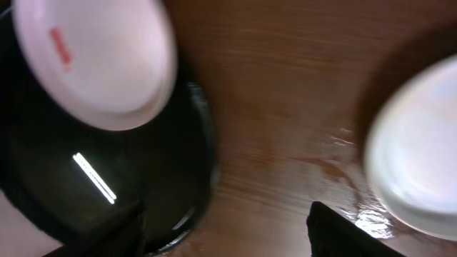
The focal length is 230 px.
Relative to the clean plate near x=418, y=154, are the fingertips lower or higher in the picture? lower
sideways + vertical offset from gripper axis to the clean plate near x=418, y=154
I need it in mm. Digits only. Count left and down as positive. (-201, 54)
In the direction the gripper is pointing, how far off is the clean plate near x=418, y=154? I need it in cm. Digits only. 13.7
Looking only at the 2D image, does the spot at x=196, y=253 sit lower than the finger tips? yes
